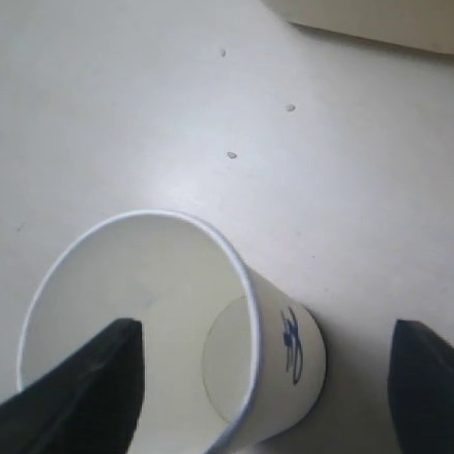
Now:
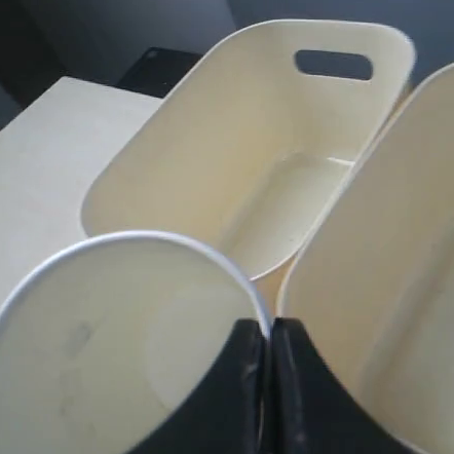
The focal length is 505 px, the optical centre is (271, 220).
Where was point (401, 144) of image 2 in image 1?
out of view
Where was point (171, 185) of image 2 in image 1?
out of view
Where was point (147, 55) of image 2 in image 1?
out of view
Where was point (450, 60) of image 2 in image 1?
out of view
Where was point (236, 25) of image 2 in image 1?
out of view
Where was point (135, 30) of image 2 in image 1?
out of view
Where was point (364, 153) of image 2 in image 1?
out of view
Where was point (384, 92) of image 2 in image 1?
out of view
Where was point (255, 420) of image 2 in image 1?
on the gripper
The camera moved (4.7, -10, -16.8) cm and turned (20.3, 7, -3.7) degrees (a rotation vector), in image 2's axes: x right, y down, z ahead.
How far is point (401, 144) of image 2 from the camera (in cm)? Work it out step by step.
In image 1: out of view, so can't triangulate
Depth by eye: about 33.0 cm
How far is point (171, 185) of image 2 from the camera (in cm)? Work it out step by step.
In image 1: out of view, so can't triangulate
Depth by eye: about 42.9 cm
